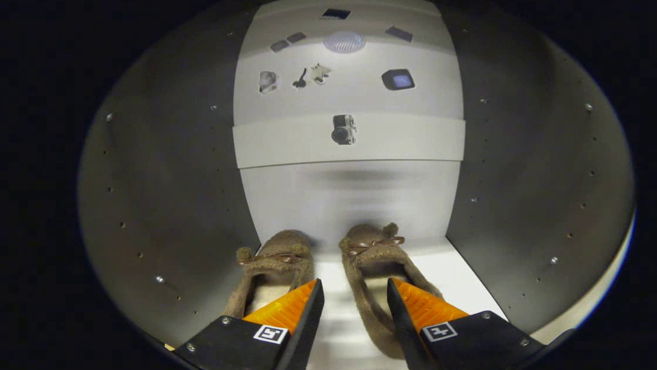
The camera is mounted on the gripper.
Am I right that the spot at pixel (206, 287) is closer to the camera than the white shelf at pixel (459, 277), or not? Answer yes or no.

yes

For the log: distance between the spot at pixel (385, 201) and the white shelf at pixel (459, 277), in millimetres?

173 mm

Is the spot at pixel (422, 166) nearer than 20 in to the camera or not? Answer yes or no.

yes

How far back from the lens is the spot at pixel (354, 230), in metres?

0.267 m

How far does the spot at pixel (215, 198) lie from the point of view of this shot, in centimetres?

21.2 cm

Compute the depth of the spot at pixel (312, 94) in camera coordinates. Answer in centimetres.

23.2 cm

